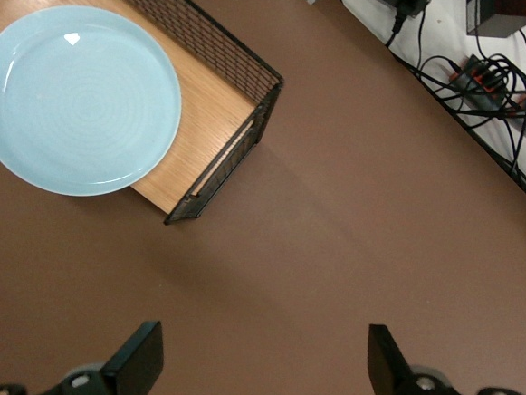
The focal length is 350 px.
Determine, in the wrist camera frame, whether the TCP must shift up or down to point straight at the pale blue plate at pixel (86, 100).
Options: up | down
up
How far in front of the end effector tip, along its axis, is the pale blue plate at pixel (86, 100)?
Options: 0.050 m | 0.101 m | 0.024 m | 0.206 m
0.206 m
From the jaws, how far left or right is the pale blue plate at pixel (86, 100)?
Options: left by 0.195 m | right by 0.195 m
left by 0.195 m
